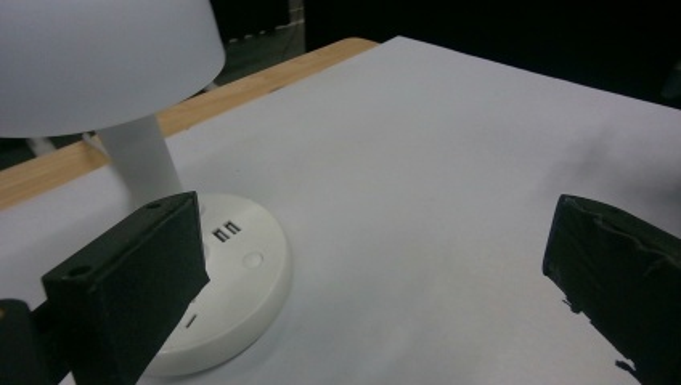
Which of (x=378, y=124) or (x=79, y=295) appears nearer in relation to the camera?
(x=79, y=295)

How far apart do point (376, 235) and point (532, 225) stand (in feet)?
0.401

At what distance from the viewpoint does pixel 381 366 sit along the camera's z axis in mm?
189

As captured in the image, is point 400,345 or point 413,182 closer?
point 400,345

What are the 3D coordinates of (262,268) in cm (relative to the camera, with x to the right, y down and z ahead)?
(-4.5, 4.4, 20.1)

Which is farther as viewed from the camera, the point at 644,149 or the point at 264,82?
the point at 264,82

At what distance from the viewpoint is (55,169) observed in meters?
0.330

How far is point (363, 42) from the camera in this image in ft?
1.984

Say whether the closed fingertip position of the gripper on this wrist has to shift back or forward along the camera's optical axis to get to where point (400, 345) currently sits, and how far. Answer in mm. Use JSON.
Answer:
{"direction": "forward", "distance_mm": 84}

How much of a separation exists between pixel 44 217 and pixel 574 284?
0.341 metres

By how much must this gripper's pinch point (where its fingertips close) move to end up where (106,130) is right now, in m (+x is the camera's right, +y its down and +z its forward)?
(-0.099, -0.031, 0.019)

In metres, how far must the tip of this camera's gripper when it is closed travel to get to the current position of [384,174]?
0.203

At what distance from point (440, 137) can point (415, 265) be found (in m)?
0.169

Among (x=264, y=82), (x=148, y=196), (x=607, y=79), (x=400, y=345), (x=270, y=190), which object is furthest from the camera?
(x=607, y=79)

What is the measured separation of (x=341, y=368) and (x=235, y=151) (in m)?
0.223

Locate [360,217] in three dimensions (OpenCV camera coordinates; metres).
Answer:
(0.015, 0.019, 0.272)

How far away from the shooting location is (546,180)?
309 millimetres

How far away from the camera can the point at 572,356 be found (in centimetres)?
19.4

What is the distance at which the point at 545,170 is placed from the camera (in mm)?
319

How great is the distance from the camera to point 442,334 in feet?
0.666

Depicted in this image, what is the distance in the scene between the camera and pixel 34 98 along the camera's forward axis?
9.2cm

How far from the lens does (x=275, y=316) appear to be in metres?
0.203

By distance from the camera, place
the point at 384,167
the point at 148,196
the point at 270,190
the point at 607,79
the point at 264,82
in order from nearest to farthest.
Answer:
the point at 148,196 < the point at 270,190 < the point at 384,167 < the point at 264,82 < the point at 607,79

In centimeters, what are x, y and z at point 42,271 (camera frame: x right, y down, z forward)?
(-20.0, 5.3, 23.2)

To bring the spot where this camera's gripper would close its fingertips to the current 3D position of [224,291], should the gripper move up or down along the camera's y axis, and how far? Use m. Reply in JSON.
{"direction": "down", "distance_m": 0.046}

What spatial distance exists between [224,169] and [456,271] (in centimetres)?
21.4

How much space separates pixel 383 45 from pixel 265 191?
36.7 cm
